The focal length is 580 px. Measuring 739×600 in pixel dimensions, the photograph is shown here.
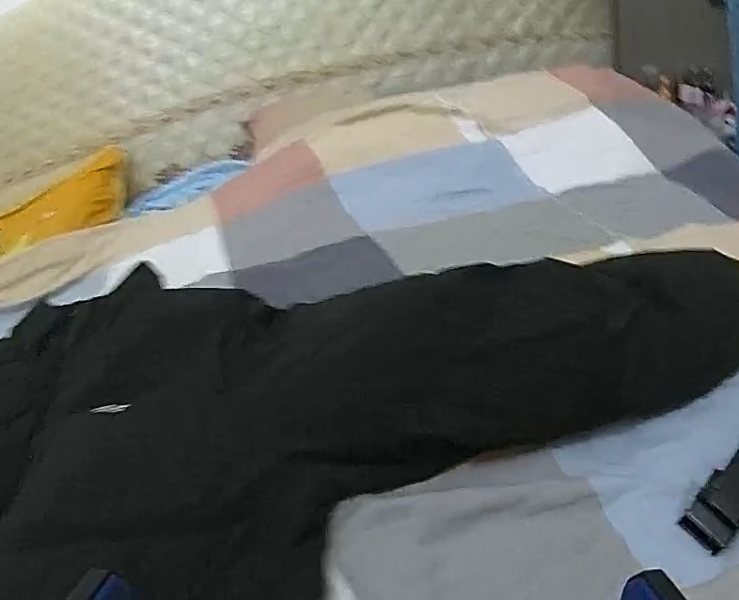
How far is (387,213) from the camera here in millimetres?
767

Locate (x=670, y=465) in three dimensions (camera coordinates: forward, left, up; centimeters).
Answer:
(36.2, -21.7, -11.1)

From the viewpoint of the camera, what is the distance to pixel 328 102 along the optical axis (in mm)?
1049

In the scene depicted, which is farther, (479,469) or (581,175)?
(581,175)

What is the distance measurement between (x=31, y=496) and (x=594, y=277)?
0.493 meters

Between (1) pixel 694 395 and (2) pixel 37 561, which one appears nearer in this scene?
(2) pixel 37 561

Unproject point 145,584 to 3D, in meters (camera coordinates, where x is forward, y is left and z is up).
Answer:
(0.309, 0.142, -0.171)

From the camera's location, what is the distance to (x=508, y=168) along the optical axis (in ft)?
2.667

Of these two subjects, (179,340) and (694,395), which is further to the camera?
(179,340)

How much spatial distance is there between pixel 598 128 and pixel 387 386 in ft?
2.075

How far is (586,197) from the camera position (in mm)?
727

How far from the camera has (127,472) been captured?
0.395 m

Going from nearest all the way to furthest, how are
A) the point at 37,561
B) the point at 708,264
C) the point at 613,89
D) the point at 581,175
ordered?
the point at 37,561, the point at 708,264, the point at 581,175, the point at 613,89

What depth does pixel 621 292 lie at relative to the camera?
0.439 m

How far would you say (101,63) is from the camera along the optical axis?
1.023m

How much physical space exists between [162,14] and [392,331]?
93.3 cm

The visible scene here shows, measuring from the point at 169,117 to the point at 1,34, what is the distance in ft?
1.448

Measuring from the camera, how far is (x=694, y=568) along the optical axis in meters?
0.290

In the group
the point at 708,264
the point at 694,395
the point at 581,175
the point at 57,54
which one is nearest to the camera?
the point at 694,395

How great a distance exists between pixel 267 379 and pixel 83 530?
0.611 feet

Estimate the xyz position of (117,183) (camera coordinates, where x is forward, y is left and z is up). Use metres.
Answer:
(1.065, 0.494, 0.247)

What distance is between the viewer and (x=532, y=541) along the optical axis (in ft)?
1.078

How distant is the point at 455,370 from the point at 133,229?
68.1 centimetres
